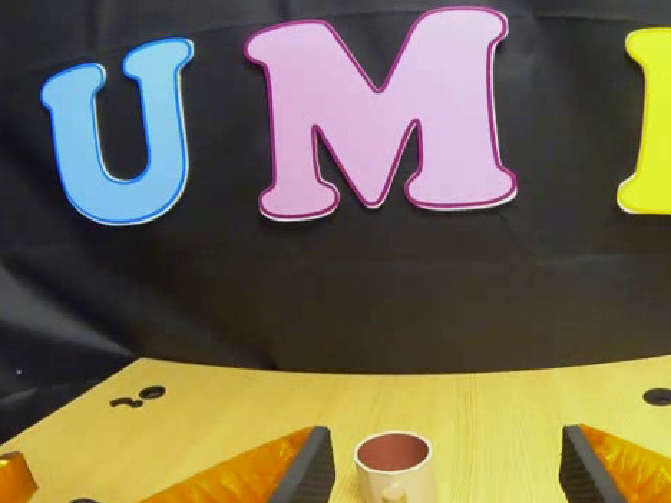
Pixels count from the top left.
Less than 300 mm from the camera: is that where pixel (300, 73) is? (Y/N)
N
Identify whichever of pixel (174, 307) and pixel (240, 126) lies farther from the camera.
pixel (174, 307)
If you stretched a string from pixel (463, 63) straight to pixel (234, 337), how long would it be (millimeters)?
626
